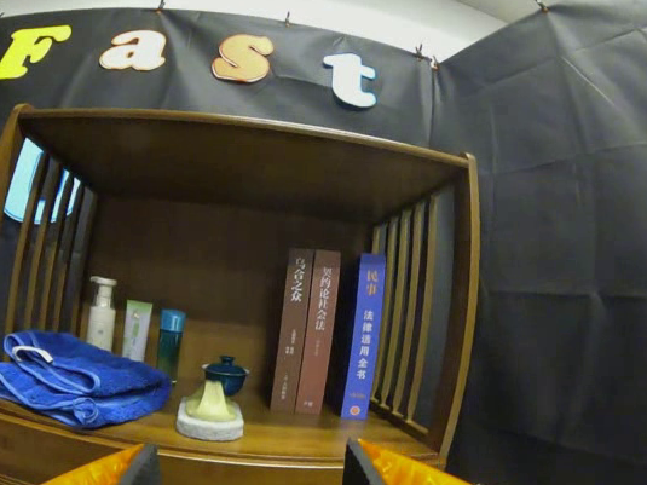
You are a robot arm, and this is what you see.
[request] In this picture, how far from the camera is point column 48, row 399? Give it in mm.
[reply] Looks like 299mm.
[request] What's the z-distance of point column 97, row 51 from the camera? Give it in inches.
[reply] 44.2in or so.
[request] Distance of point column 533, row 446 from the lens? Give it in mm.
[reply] 713mm, roughly.
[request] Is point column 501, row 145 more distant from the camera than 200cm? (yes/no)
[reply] No.
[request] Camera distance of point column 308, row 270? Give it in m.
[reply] About 0.568m.
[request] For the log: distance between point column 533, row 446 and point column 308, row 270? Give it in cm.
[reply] It comes to 73.3cm.
